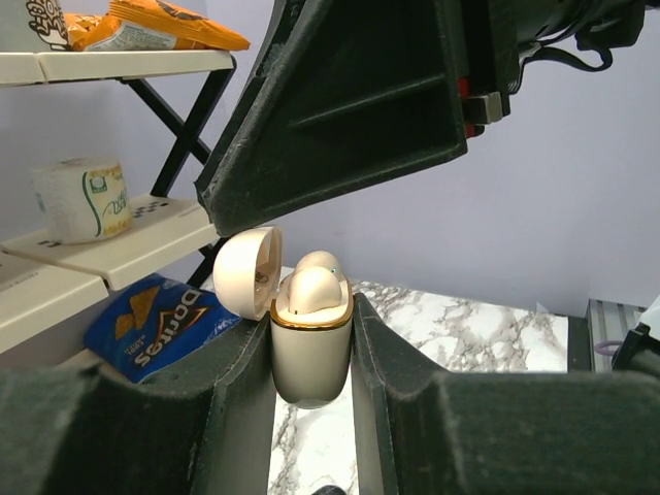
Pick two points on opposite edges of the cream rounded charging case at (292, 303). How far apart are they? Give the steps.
True span ≈ 5.1 cm
Endpoints: (245, 231), (344, 382)
Span in pixels = √((344 - 245)² + (382 - 231)²) = 181 px
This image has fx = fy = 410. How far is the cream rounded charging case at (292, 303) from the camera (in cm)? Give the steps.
Distance from the camera = focal length × true span / span in pixels = 410 × 5.1 / 181 = 11.6 cm
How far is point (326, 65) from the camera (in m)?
0.116
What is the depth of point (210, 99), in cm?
54.7
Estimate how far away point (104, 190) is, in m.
0.504
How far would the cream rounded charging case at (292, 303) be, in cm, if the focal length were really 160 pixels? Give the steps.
Distance from the camera = focal length × true span / span in pixels = 160 × 5.1 / 181 = 4.5 cm
